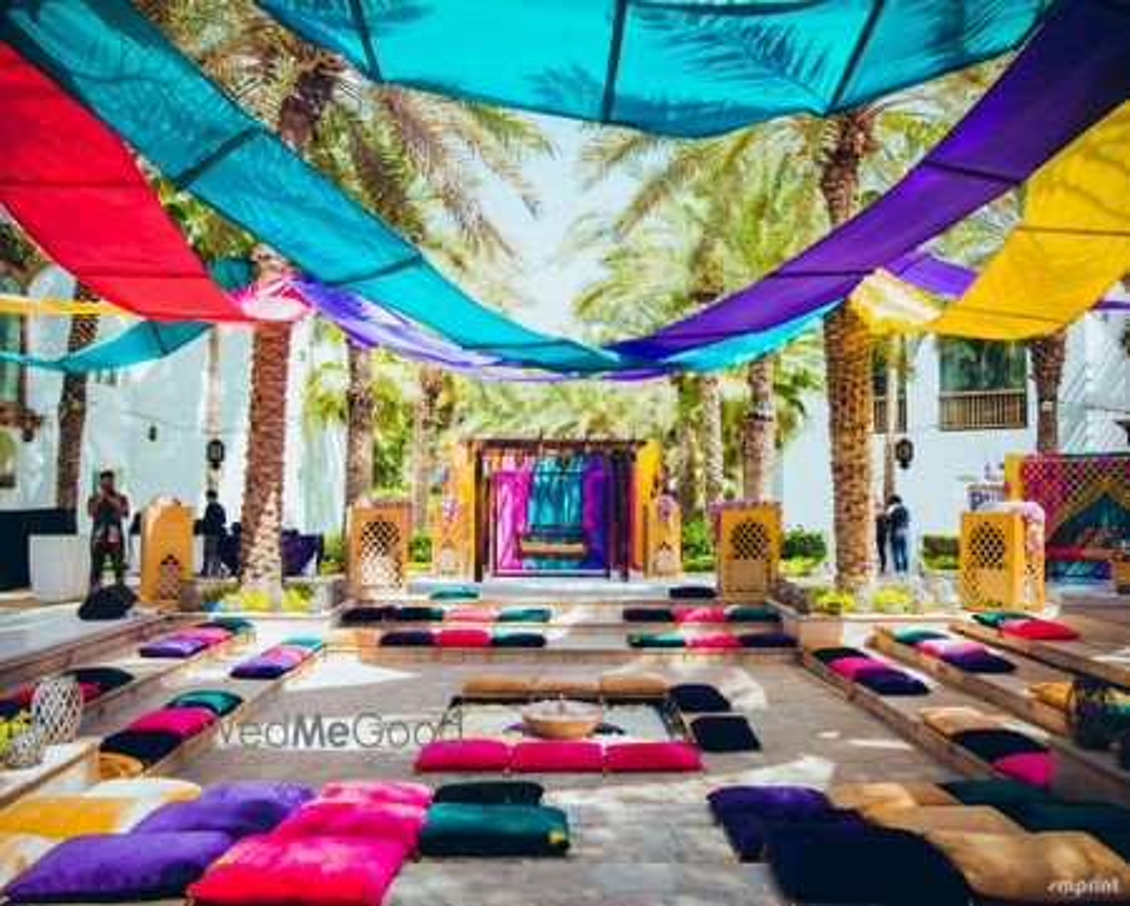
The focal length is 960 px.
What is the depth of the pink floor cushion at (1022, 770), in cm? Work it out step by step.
Endpoints: (992, 764), (1053, 772)
Real span ≈ 40.3 cm
Span in pixels = sqrt((1053 - 992)^2 + (772 - 764)^2) = 62 px
Depth = focal length * real span / span in pixels = 960 * 40.3 / 62 = 624.0 cm
